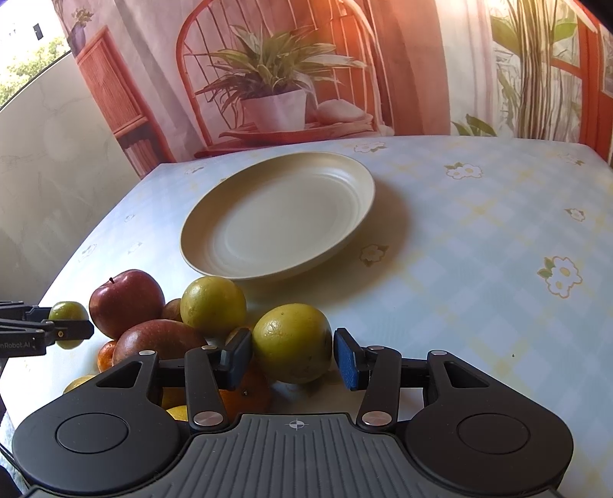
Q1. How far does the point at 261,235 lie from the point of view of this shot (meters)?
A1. 0.281 meters.

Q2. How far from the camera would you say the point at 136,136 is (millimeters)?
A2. 649 millimeters.

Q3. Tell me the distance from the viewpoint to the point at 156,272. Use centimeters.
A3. 30.5 centimeters.

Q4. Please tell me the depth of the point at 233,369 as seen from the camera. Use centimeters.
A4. 10.0 centimeters.

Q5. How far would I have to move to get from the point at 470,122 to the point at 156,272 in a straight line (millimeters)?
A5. 560 millimeters.

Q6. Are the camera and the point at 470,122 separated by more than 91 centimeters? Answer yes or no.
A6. No.

